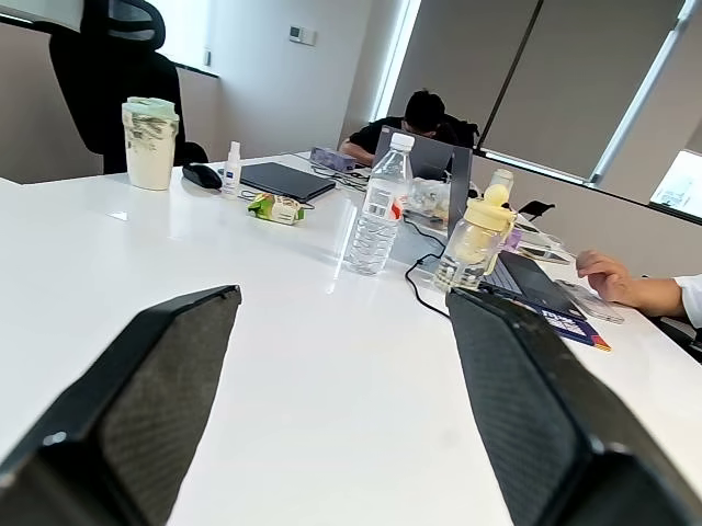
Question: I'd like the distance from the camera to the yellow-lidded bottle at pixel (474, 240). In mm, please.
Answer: 614 millimeters

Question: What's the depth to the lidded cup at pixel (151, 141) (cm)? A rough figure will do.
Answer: 66 centimeters

